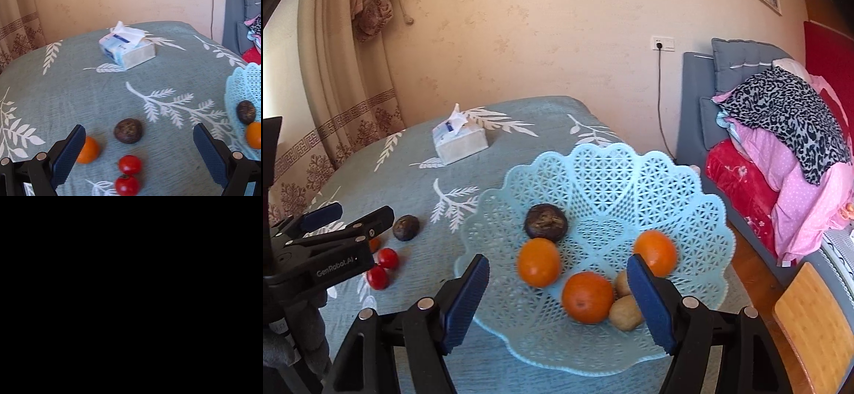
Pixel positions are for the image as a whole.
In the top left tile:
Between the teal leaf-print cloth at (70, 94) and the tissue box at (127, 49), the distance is 6.2 in.
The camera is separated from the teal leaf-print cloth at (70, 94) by 11.1 in.
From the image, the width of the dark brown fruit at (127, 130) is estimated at 1.7 in.
